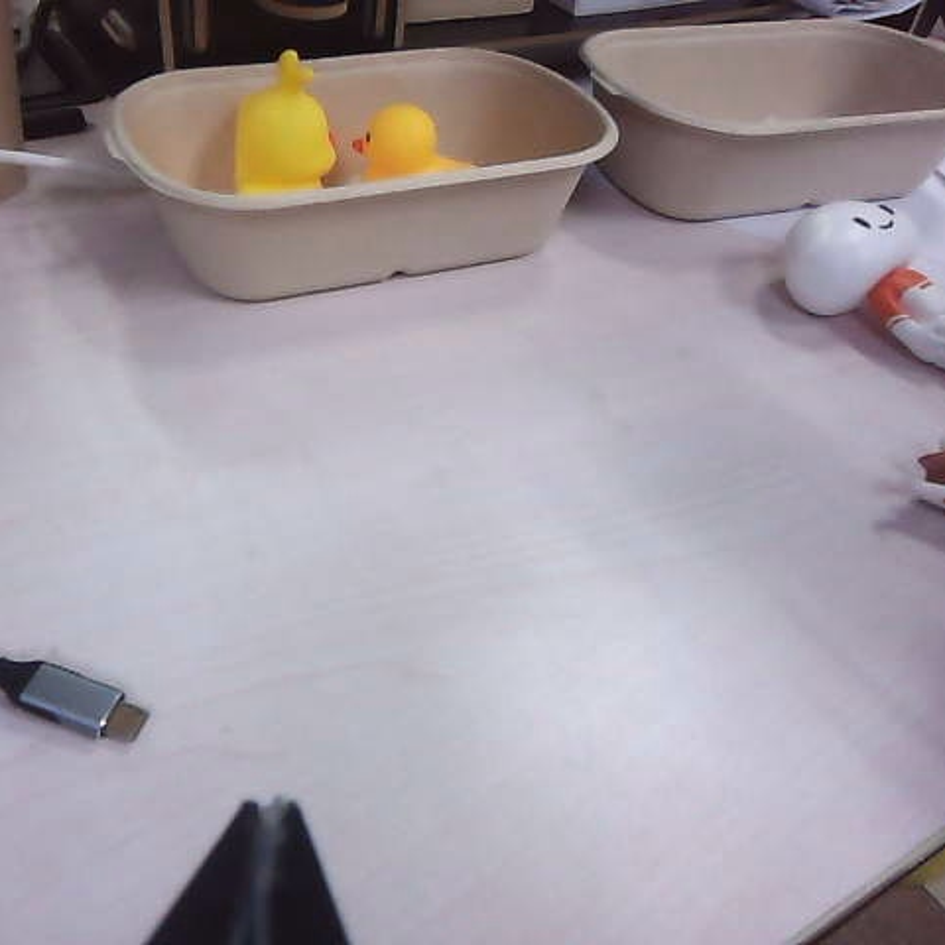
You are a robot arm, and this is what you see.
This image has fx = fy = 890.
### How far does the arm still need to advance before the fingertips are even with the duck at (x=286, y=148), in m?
It's 0.290 metres.

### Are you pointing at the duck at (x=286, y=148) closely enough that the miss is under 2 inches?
Yes

